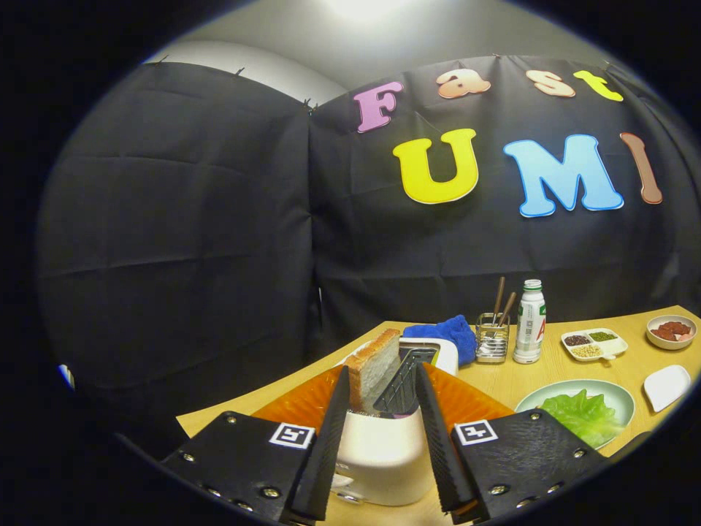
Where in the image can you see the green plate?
[621,395]

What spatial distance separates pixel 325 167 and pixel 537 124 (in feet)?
2.868

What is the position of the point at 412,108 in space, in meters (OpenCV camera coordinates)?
(0.221, -0.722, 0.725)

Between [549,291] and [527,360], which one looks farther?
[549,291]

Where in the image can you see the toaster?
(383, 446)

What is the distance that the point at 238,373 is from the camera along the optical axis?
0.693 meters

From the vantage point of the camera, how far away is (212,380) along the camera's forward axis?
2.000 feet

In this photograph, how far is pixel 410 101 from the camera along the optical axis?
0.724 meters

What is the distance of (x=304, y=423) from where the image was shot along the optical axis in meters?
0.072

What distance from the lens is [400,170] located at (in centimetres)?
77.3

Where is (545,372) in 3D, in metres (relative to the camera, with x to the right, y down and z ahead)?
(0.373, 0.251, 0.288)

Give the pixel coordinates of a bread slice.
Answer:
(372,366)

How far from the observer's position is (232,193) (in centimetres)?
72.0

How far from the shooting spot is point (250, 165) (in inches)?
30.05

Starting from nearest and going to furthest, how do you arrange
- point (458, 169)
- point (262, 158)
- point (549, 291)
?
point (549, 291), point (458, 169), point (262, 158)

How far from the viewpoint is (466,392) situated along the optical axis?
3.43 inches

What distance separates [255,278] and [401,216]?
22.54 inches

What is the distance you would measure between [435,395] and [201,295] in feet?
2.482

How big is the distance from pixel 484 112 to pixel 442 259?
65.4 centimetres

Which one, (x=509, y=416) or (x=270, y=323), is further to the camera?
(x=270, y=323)
